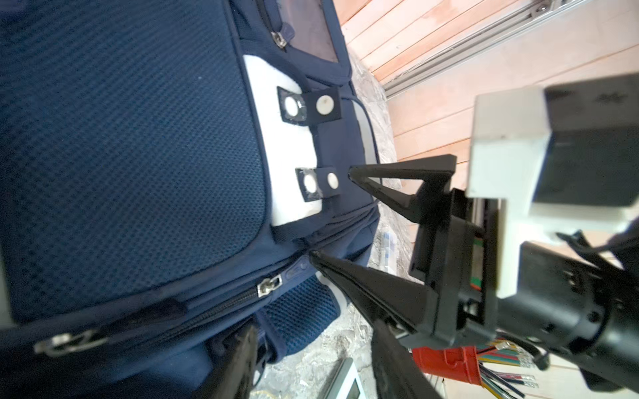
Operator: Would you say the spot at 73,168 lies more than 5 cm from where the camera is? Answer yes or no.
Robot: Yes.
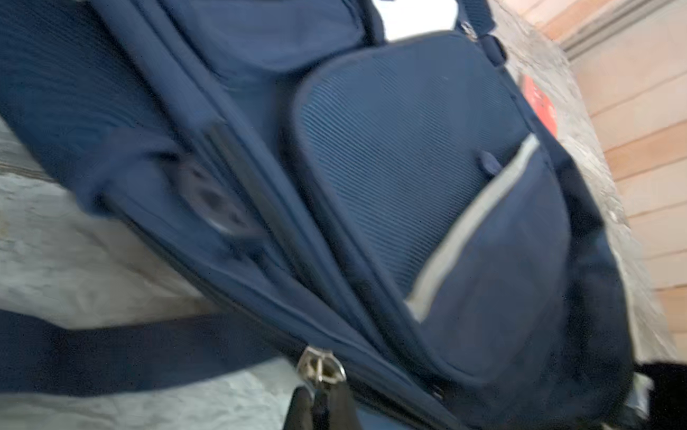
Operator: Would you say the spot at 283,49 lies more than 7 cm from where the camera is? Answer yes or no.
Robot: Yes.
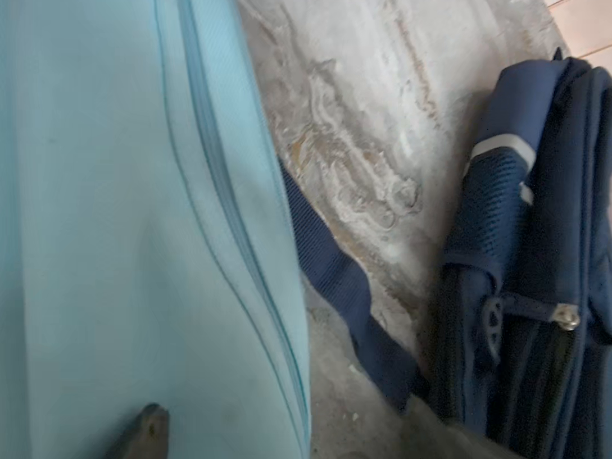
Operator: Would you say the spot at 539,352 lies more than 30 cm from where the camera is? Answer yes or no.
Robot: No.
